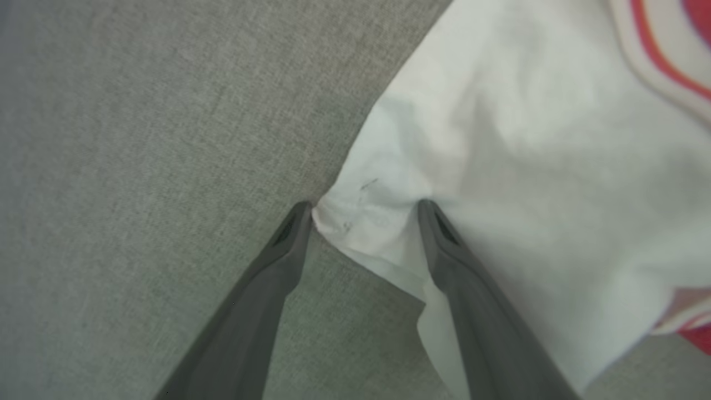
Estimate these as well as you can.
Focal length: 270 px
Work out how far the spot at <443, 76> is from the spot at <277, 288>.
(A) 8.8 cm
(B) 4.3 cm
Answer: (A)
From the spot at <506, 111>, how far is the spot at <425, 223>?
(A) 7.6 cm
(B) 4.7 cm
(C) 12.4 cm
Answer: (B)
6 cm: is the spot at <277, 288> farther than that from the camera?
(A) No
(B) Yes
Answer: (B)
